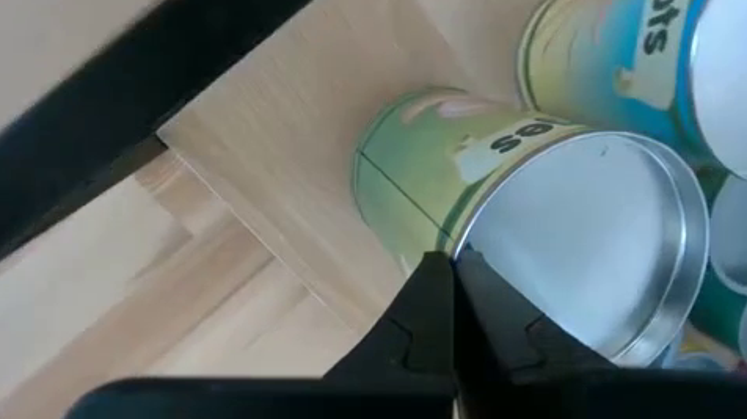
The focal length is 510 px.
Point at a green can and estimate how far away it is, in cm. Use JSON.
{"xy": [568, 200], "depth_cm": 12.9}
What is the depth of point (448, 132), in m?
0.144
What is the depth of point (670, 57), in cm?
12.5
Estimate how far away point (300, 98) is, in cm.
18.8
